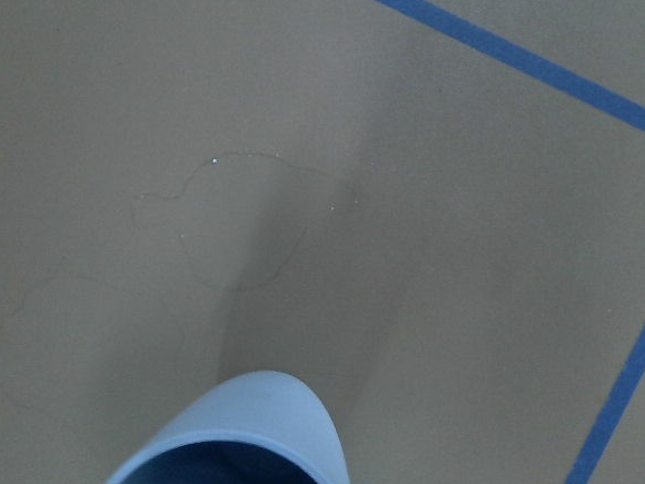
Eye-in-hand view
Can you estimate how far the spot at pixel (504, 302) is from the spot at pixel (198, 326)? I need it in centimeters.
roughly 14.7 centimeters
Looking at this photo, what's the depth of the spot at pixel (198, 326)? I need it in centimeters.
roughly 24.9 centimeters
I'd like the distance from the camera to the spot at pixel (217, 136). I need it in centimeters.
roughly 24.6 centimeters
Estimate depth: the spot at pixel (504, 302). I need it in centimeters.
roughly 24.5 centimeters
Give an estimate of the distance between the spot at pixel (182, 49) and the spot at pixel (217, 136). I need it in centimeters.
roughly 4.5 centimeters
Please give distance of the spot at pixel (257, 191) from the spot at pixel (230, 228). I need it in centimeters.
roughly 2.2 centimeters
Need depth of the spot at pixel (230, 228) from the camera. I need it in centimeters.
roughly 24.7 centimeters
